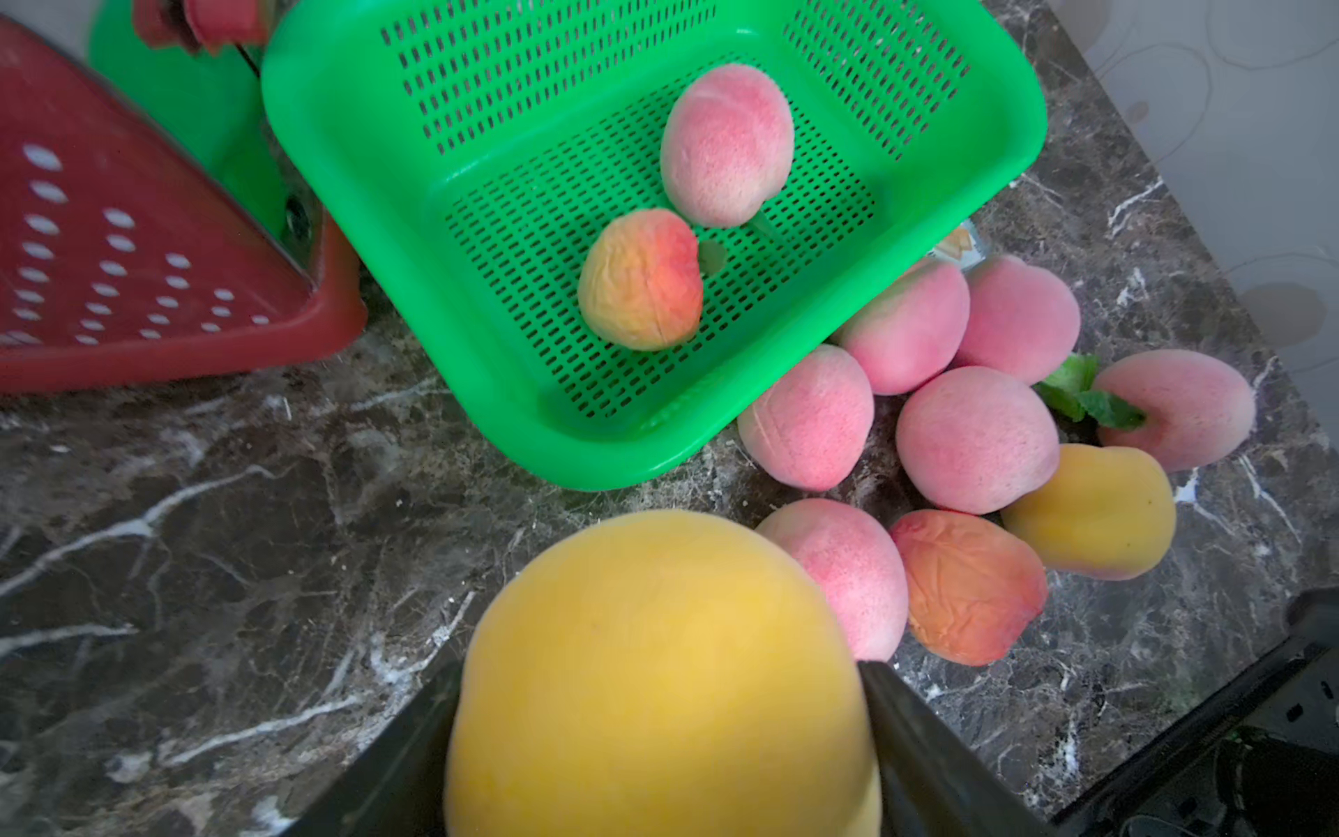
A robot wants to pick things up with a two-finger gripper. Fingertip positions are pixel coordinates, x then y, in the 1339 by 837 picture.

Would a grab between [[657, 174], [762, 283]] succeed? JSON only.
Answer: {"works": false, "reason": "misses"}

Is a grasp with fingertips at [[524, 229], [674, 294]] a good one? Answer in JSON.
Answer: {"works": false, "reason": "finger_hits_object"}

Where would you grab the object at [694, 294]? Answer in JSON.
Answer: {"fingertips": [[569, 262], [723, 309]]}

